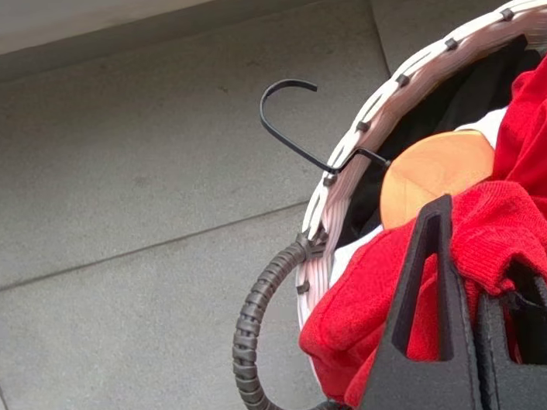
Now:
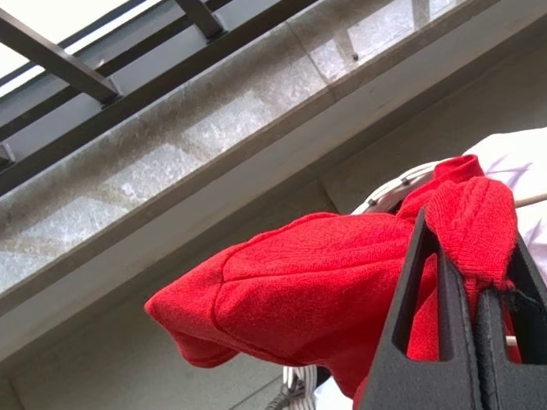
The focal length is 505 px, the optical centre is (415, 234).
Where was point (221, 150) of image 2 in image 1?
out of view
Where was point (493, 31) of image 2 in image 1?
out of view
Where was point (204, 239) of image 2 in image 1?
[202, 15]
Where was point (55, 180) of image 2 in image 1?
out of view
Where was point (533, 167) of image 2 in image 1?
out of view
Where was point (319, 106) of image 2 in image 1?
out of view
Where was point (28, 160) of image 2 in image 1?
out of view
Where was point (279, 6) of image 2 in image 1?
out of view
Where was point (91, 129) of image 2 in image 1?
out of view
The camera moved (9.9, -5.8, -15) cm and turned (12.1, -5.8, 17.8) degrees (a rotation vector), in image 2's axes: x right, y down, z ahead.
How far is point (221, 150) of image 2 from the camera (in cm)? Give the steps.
Match in image 1: out of view, so can't triangulate
Depth ≈ 57.6 cm
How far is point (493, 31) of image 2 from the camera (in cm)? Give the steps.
Match in image 1: out of view, so can't triangulate
Depth ≈ 74.1 cm
